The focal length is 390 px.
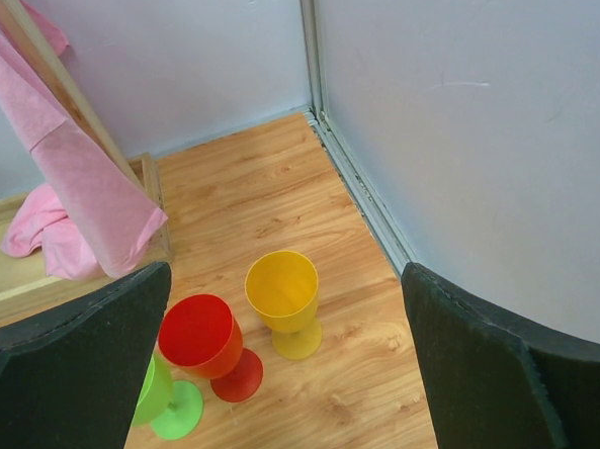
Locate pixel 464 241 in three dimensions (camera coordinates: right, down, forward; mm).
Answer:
(209, 21, 496)

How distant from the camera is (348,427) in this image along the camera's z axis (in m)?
0.497

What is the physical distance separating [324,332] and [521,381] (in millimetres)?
518

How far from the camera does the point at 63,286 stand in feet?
2.071

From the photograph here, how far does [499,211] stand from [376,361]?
0.263 metres

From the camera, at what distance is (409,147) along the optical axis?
554mm

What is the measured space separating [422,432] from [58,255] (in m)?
0.605

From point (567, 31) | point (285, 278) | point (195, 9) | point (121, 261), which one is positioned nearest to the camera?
point (567, 31)

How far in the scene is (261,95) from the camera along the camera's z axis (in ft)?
2.768

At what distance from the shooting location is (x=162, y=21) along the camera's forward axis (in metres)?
0.671

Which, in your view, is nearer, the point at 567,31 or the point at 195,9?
the point at 567,31

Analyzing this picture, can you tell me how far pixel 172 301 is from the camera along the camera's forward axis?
62.8cm

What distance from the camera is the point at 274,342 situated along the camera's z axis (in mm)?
569

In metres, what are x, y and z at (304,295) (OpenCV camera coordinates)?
(0.005, 0.092, 0.508)

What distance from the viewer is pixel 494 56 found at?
1.091 feet

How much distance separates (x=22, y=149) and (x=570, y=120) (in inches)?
34.52

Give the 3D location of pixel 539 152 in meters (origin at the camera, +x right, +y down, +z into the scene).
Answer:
(0.199, -0.060, 0.323)

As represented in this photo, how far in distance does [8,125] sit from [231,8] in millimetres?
460

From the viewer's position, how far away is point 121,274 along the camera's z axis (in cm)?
46.6

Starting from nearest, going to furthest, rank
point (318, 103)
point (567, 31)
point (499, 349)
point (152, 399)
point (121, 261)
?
point (499, 349) < point (567, 31) < point (152, 399) < point (121, 261) < point (318, 103)

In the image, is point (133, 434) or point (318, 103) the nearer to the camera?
point (133, 434)

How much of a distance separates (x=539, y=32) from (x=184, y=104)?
67.1 cm

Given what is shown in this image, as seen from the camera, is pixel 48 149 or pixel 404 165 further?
pixel 404 165
